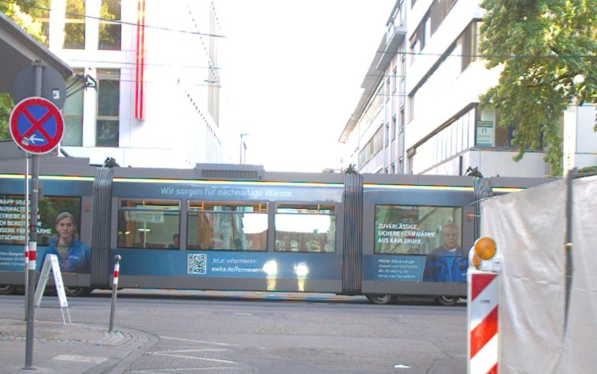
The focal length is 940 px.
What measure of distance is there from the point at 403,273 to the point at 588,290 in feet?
60.7

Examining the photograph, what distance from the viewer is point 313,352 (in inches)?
530

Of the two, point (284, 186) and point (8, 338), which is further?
point (284, 186)

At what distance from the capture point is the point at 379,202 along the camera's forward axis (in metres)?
24.6

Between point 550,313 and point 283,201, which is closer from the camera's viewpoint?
point 550,313

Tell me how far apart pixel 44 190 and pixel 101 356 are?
1312cm

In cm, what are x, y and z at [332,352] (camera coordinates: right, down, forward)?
(50, 228, 1343)

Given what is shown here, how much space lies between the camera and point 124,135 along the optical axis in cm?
3521

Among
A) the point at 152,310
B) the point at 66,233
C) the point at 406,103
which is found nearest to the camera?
the point at 152,310

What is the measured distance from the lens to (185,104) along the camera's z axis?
40.3m

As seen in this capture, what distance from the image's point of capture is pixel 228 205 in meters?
24.4

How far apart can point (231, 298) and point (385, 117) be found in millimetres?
42268

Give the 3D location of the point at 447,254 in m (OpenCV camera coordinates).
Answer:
(3.91, 1.68, 24.54)

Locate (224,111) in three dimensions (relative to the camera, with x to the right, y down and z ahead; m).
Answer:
(-5.00, -4.78, 63.06)

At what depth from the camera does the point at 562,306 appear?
666 centimetres

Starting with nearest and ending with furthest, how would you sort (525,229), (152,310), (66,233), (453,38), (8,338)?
(525,229) < (8,338) < (152,310) < (66,233) < (453,38)

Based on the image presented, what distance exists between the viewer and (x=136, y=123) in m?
35.2

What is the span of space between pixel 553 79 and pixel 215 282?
13.1 m

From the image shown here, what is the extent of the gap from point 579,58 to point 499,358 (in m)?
22.7

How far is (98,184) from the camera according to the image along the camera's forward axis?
80.7ft

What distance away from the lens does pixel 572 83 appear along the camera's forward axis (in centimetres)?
3583

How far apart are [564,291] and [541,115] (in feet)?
81.5
